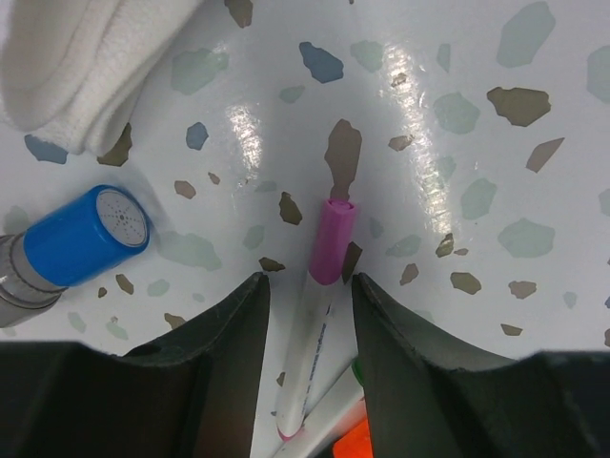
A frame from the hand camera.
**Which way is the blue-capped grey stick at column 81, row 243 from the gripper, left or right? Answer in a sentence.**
Relative to the end effector, the blue-capped grey stick at column 81, row 243 falls on the left.

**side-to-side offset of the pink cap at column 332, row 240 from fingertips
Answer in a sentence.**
The lateral move that lines the hand up with the pink cap at column 332, row 240 is 0.3 inches to the right.

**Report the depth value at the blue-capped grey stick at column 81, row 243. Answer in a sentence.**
From the viewpoint of this photo, the blue-capped grey stick at column 81, row 243 is 4.8 inches away.

